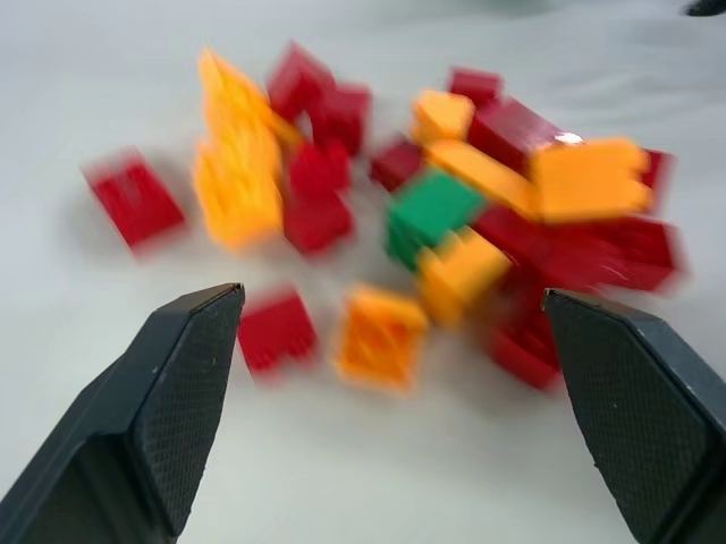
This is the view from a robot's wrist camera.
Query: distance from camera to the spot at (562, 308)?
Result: 97 millimetres
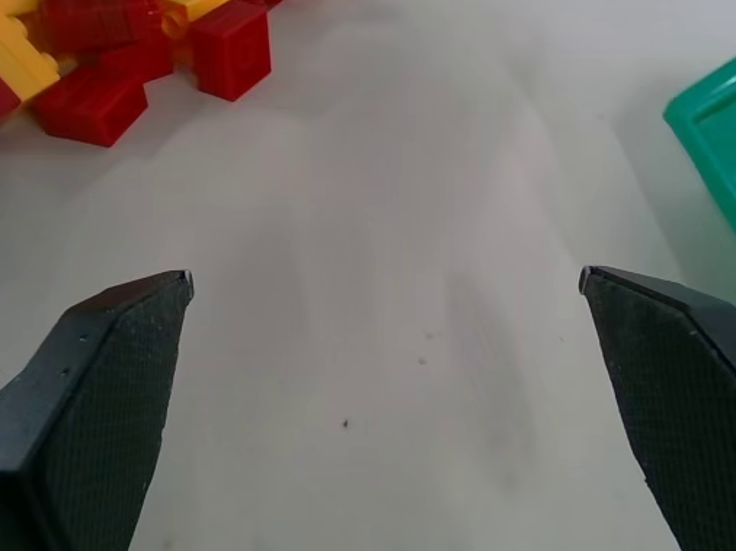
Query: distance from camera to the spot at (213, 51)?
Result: 226 millimetres
